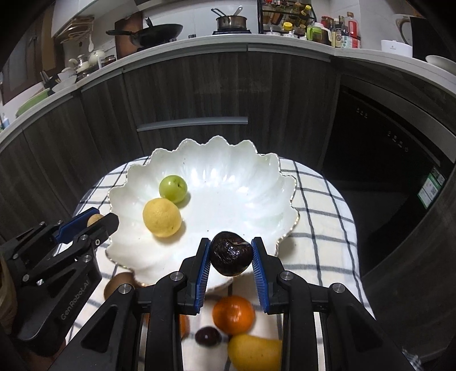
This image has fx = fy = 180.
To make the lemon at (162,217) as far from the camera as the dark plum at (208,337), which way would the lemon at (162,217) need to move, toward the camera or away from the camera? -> toward the camera
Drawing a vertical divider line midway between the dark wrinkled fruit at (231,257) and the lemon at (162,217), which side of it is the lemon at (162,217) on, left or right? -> left
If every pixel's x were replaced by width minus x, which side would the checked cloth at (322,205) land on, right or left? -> left
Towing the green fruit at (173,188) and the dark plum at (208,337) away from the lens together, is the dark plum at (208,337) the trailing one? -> yes
